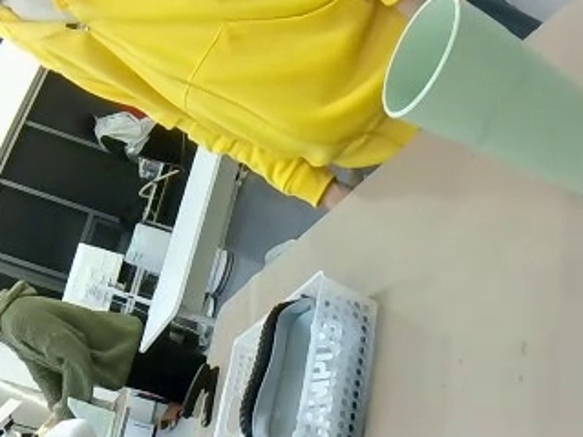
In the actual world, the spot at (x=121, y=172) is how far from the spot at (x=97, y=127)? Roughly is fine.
123 centimeters.
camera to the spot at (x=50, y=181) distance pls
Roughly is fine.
674 centimeters.
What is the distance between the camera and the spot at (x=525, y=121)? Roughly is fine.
39 centimeters.
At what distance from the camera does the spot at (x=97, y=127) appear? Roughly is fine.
561 centimeters.
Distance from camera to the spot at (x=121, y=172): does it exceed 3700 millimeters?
Yep.
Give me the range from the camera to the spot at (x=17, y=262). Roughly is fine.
662 centimeters.
